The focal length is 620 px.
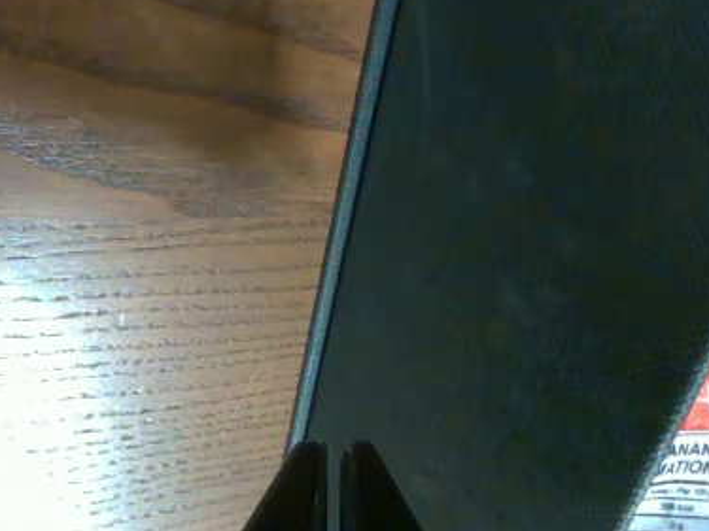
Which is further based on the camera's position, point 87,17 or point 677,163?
point 87,17

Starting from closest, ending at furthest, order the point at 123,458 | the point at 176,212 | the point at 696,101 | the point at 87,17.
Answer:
1. the point at 696,101
2. the point at 87,17
3. the point at 176,212
4. the point at 123,458

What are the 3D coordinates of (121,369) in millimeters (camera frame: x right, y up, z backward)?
(-50, -22, -129)

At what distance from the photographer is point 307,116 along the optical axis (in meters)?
0.123

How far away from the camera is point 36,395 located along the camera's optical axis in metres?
0.122

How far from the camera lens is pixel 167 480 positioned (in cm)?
15.0

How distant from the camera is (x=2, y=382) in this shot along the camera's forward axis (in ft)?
0.384

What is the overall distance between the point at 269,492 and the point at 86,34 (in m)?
0.076

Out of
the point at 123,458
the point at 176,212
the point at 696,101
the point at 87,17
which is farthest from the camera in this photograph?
the point at 123,458

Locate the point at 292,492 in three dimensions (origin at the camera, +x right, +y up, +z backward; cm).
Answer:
(-0.8, -2.7, -7.4)

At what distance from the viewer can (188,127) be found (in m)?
0.112

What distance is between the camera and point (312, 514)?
0.072 m

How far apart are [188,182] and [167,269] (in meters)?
0.019

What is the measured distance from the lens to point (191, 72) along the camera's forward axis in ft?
0.354

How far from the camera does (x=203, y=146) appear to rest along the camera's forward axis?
0.378ft

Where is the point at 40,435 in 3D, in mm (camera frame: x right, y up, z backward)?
(-66, -36, -127)

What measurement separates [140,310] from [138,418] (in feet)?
0.093

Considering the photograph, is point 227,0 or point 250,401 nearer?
point 227,0

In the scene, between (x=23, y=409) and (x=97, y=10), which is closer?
(x=97, y=10)

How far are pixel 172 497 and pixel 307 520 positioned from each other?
9.8 cm

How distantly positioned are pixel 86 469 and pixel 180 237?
60 millimetres

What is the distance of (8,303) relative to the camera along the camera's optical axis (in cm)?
11.0

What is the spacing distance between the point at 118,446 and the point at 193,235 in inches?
2.12
